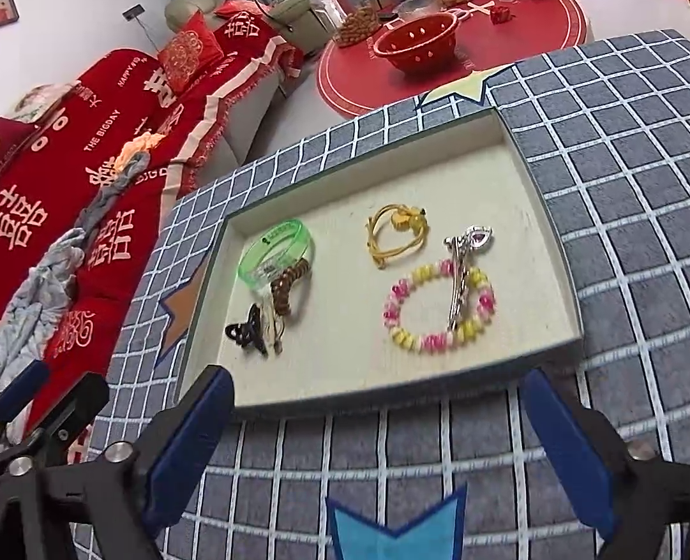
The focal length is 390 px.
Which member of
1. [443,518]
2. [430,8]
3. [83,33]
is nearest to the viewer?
[443,518]

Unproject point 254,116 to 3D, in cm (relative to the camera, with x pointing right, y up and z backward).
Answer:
(-43.9, 76.3, -170.7)

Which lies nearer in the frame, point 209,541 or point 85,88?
point 209,541

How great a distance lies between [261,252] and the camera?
0.371m

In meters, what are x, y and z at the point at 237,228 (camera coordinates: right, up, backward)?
(-0.115, 0.054, -0.406)

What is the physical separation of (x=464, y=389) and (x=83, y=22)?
291.1 centimetres

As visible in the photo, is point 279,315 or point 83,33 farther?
point 83,33

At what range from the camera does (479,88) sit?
364 millimetres

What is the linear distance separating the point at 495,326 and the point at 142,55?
252.8 centimetres

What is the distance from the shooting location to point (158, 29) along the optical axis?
2.334m

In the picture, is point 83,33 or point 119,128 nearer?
point 119,128

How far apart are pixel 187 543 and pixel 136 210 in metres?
1.061

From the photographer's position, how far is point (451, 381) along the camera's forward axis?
193mm

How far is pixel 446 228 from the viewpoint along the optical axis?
281mm

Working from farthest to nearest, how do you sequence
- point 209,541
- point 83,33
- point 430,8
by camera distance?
point 83,33, point 430,8, point 209,541

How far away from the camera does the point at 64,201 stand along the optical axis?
1297 mm

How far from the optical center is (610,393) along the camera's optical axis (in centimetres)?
16.3

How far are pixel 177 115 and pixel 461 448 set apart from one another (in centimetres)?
173.1

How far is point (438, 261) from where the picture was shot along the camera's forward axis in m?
0.258

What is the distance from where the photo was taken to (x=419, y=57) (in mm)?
628

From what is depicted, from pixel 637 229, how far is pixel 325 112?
178.7 cm

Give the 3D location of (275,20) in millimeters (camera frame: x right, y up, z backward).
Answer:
(-452, 1548, -1968)

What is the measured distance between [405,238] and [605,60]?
0.949 ft
